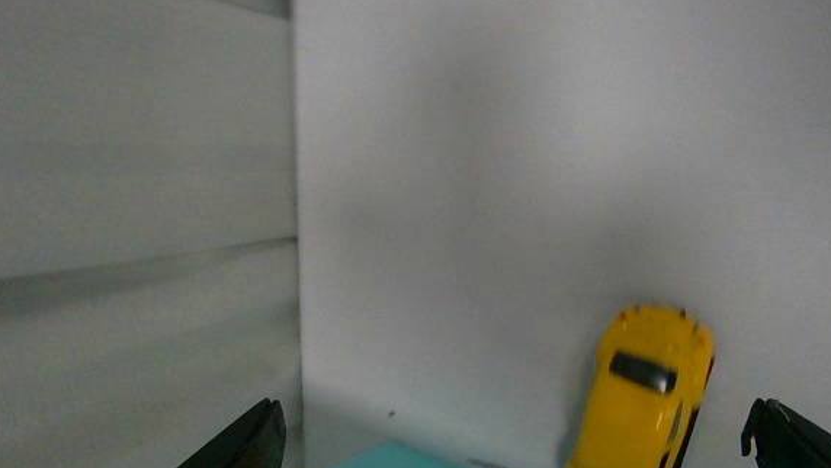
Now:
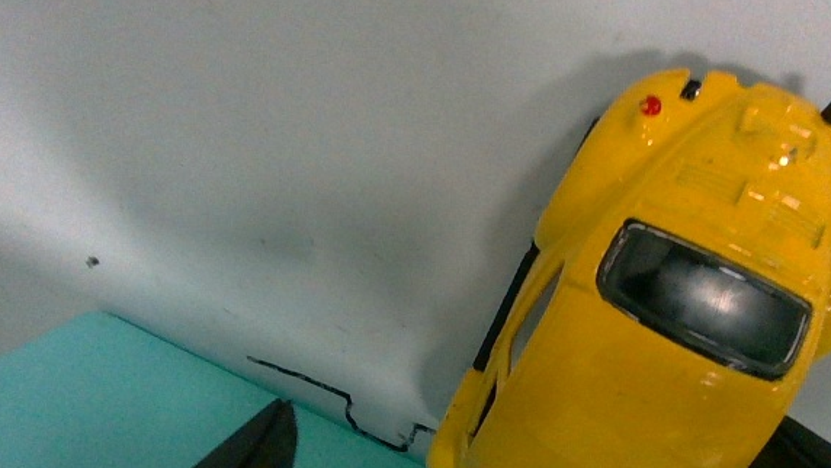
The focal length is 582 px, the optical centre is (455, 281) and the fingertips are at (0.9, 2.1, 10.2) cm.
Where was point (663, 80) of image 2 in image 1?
[627, 308]
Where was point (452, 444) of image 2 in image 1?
out of view
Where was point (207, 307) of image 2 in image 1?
[448, 432]
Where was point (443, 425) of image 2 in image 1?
[568, 466]
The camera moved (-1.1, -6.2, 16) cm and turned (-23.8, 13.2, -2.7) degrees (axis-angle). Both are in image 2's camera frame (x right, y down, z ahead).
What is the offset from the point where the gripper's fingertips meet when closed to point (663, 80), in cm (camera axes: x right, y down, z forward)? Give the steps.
Match in image 1: (627, 308)
Lens distortion: small
With the camera's turn undone = (627, 308) rotated by (23.8, -13.2, 2.7) degrees = (497, 64)
Shift in x = 497 - 663 = -166 px
Pixels from centre = 497 - 455 = 42 px
Depth = (focal length * move right - pixels from centre * move ahead) / shift = (582 * (-1.1) - 42 * 16) / (-166) = (-640.2 - 672) / (-166) = -1312.2 / (-166) = 7.9 cm
Right of the camera = (x - centre x) * depth / focal length = (663 - 455) * 7.9 / 582 = 2.8 cm
Down from the camera = (y - centre y) * depth / focal length = (80 - 281) * 7.9 / 582 = -2.7 cm
Offset = (right, down, depth) - fingertips = (2.8, -2.7, 7.9) - (0.9, 2.1, 10.2) = (1.9, -4.8, -2.3) cm
Between the fingers? no
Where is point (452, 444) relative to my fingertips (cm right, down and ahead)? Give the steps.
Match in image 1: out of view, so can't triangulate
Depth: about 12.2 cm
Right of the camera = (x - centre x) * depth / focal length = (452 - 455) * 12.2 / 582 = -0.1 cm
Down from the camera = (y - centre y) * depth / focal length = (444 - 281) * 12.2 / 582 = 3.4 cm
Offset = (right, down, depth) - fingertips = (-0.1, 3.4, 12.2) - (0.9, 2.1, 10.2) = (-1.0, 1.3, 2.0) cm
Between the fingers? no
